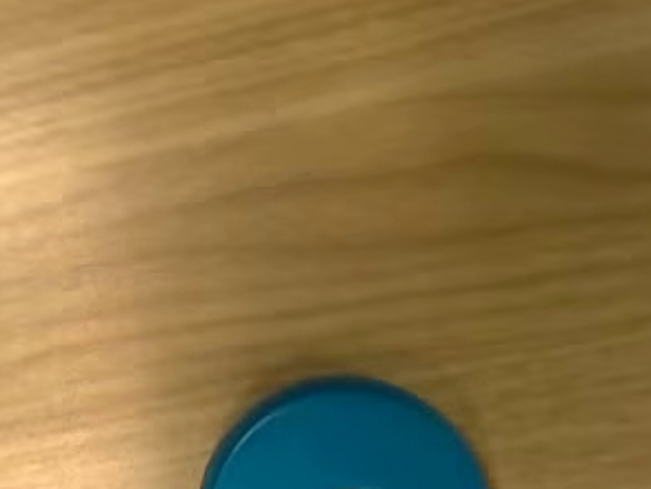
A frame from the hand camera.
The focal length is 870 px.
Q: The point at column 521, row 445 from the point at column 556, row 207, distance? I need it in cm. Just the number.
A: 5.8
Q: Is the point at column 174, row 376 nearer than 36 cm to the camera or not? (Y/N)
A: Y
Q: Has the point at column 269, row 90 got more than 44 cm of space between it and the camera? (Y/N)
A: N
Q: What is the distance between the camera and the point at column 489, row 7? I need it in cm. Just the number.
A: 22.7
